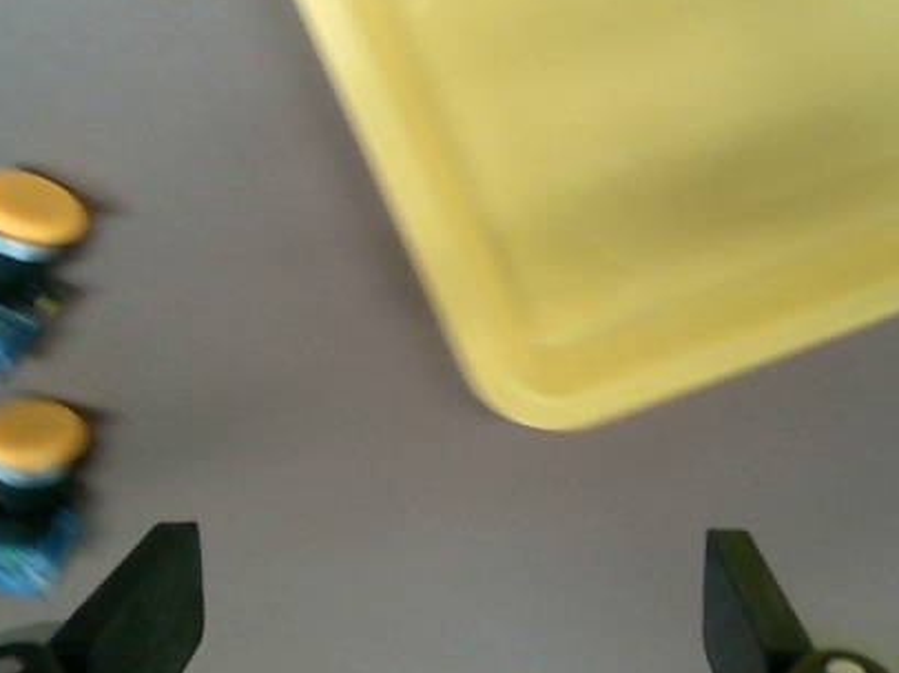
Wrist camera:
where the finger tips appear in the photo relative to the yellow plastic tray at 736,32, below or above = below
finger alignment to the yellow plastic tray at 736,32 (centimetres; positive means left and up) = (-9.5, +11.6)
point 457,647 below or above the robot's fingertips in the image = below
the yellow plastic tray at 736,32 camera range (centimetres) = 32.2
